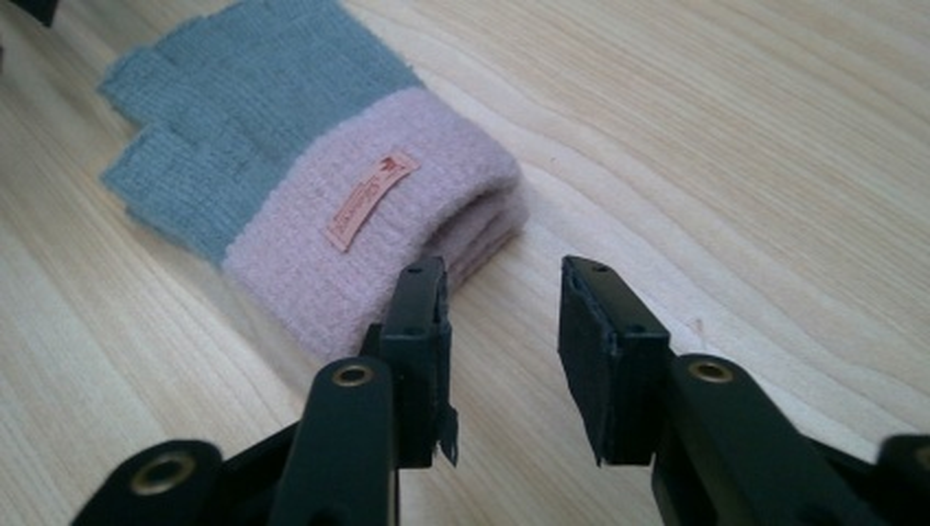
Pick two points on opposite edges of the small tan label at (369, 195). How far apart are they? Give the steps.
Actual size ≈ 3.1 cm
Opposite edges: (331, 242), (404, 155)
Size in the image = √((404 − 331)² + (242 − 155)²) = 114 px
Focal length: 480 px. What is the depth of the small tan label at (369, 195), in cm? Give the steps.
Depth = focal length × actual size ÷ size in the image = 480 × 3.1 ÷ 114 = 13.1 cm
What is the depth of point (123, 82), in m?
0.177
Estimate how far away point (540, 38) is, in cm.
20.0
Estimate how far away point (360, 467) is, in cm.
5.2
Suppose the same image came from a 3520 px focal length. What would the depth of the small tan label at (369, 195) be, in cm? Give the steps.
Depth = focal length × actual size ÷ size in the image = 3520 × 3.1 ÷ 114 = 95.7 cm
